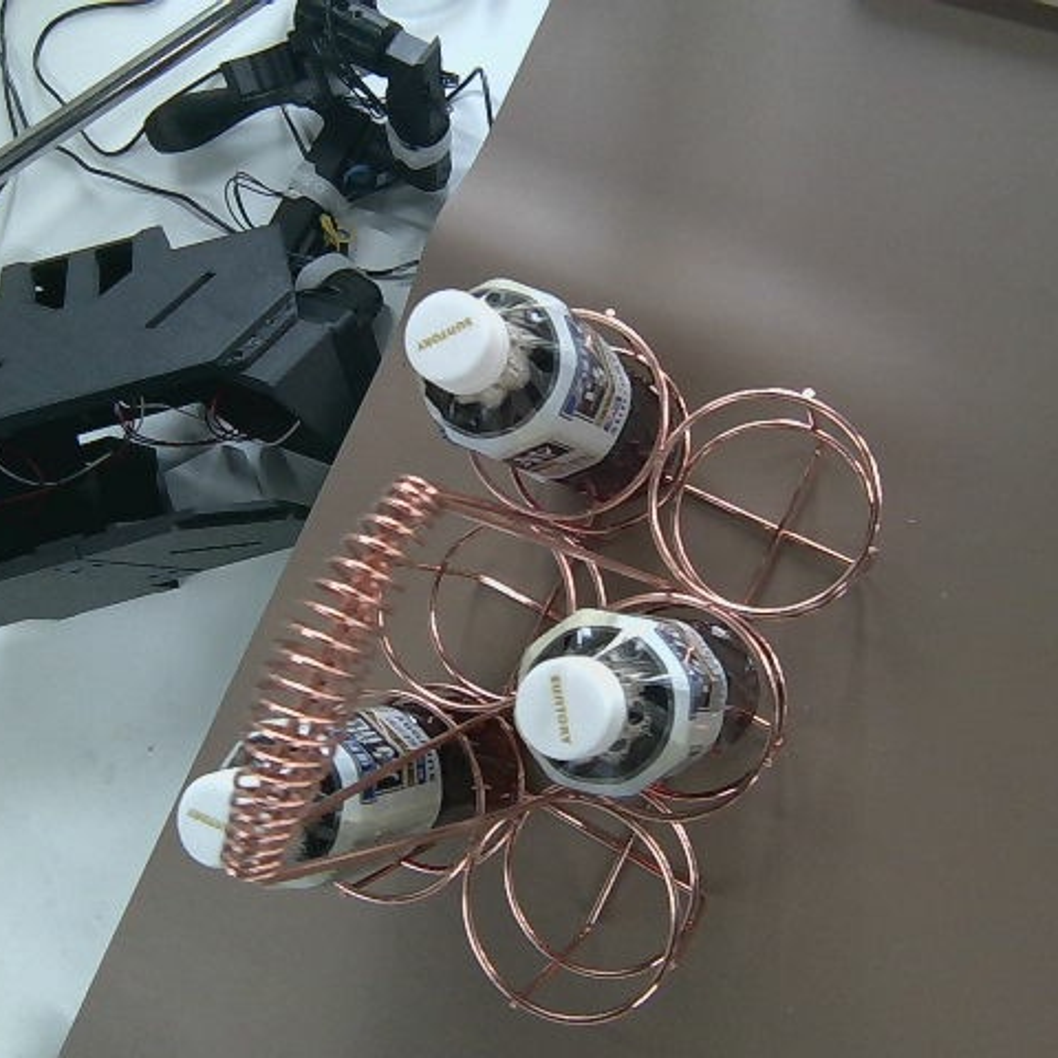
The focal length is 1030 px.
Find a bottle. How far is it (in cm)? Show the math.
Pixel: (530, 391)
Edge pixels: (500, 459), (564, 305)
Apparent size = sqrt((564 - 500)**2 + (459 - 305)**2) = 167 px
Physical size ~ 5.8 cm
Depth = focal length * physical size / apparent size = 1030 * 5.8 / 167 = 35.8 cm
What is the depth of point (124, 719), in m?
0.698
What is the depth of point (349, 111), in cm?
64.5
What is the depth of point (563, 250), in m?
0.541
